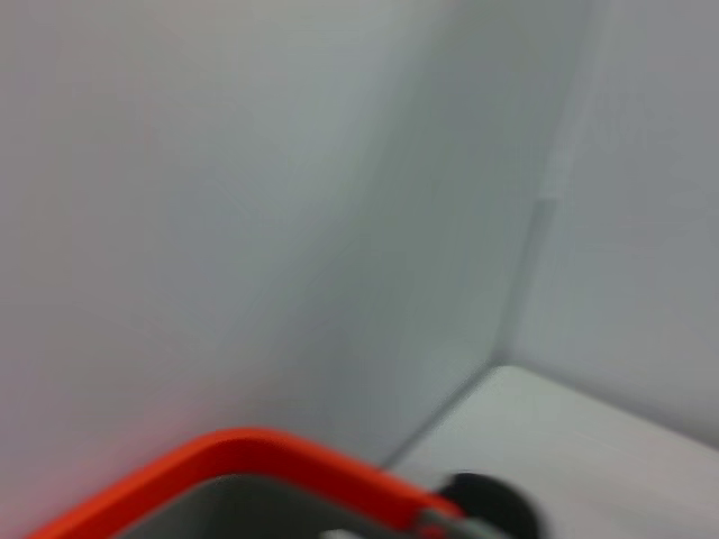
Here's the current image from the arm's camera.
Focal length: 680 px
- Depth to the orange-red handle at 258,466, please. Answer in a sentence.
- The distance from the camera to the orange-red handle at 258,466 is 363 millimetres.
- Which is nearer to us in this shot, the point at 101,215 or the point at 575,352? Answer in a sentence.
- Between the point at 575,352 and the point at 101,215, the nearer to the camera turns out to be the point at 101,215.
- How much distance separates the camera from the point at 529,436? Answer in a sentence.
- In this image, the depth of the point at 529,436 is roughly 688 millimetres.
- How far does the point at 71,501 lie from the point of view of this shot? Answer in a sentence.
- The point at 71,501 lies at roughly 297 millimetres from the camera.
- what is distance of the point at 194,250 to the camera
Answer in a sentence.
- The camera's distance to the point at 194,250 comes out to 304 millimetres.
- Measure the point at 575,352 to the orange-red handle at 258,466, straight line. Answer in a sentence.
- The distance from the point at 575,352 to the orange-red handle at 258,466 is 528 millimetres.
